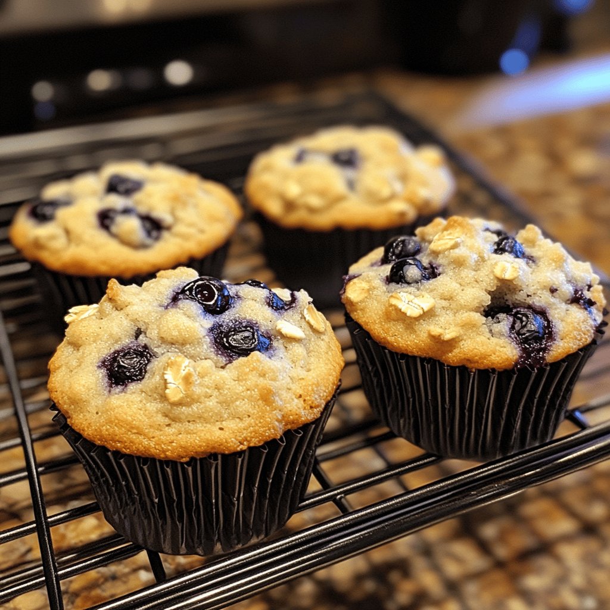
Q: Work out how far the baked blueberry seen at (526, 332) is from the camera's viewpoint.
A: That's 29.5 cm.
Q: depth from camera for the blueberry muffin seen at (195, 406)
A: It's about 27.8 cm away.
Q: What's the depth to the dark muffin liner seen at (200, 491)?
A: About 28.4 cm.
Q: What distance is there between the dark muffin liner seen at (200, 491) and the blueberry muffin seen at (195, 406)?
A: Looks like 2.3 cm.
